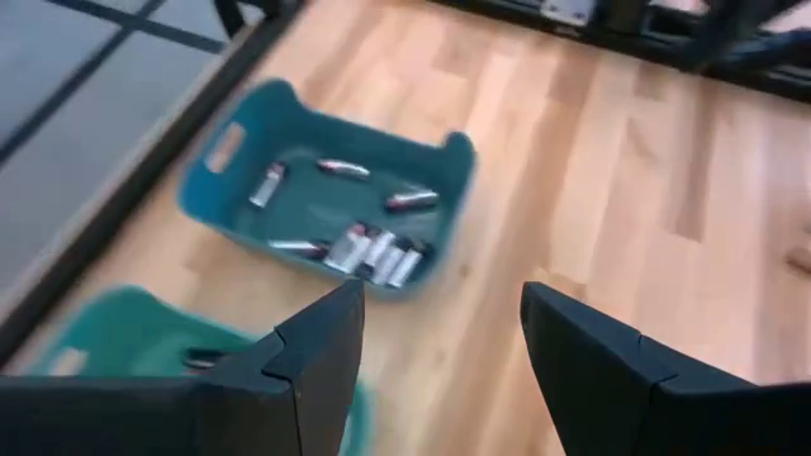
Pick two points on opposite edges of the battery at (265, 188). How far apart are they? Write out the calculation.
Real size ≈ 4.5 cm
Endpoints: (256, 205), (280, 164)
Apparent size = √((280 − 256)² + (205 − 164)²) = 48 px
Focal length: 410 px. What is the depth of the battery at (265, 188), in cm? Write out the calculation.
Distance = focal length × real size ÷ apparent size = 410 × 4.5 ÷ 48 = 38.4 cm
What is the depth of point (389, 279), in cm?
34.0
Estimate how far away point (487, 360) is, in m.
0.321
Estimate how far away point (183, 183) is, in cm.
29.9
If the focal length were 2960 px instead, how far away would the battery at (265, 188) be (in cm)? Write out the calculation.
Distance = focal length × real size ÷ apparent size = 2960 × 4.5 ÷ 48 = 277.5 cm
